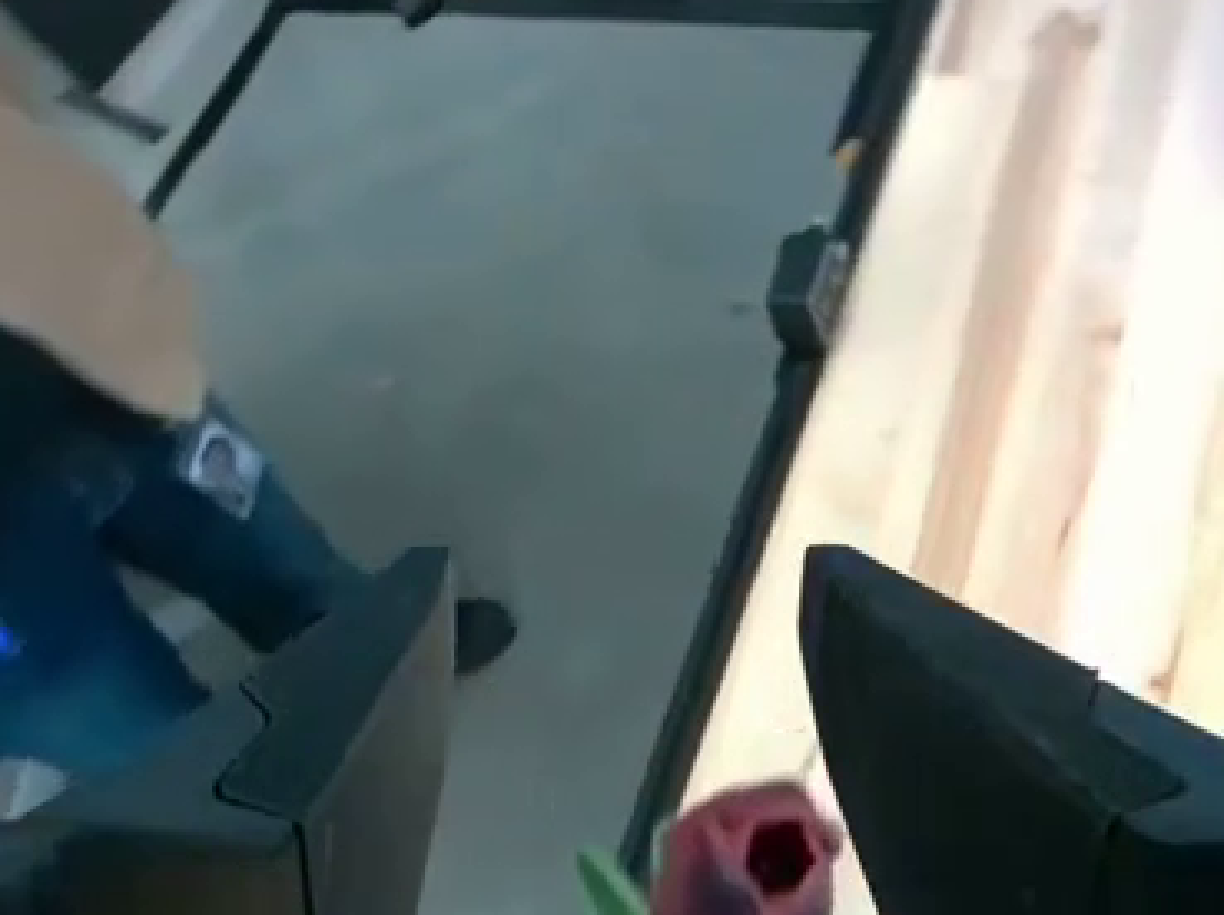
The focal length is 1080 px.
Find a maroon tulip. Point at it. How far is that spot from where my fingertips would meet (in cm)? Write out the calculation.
Where the fingertips would meet: at (656, 605), depth: about 10.9 cm
Maroon tulip: at (751, 843), depth: about 19.2 cm
Forward = object depth - fingertip depth = 19.2 - 10.9 = 8.3 cm
Right of the fingertips: about 2.5 cm
Down from the fingertips: about 5.7 cm
Distance = sqrt(forward^2 + right^2 + down^2) = sqrt(8.3^2 + 2.5^2 + 5.7^2) = 10.4 cm
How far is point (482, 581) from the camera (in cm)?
157.5
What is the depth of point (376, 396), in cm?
181.2
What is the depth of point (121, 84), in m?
2.518
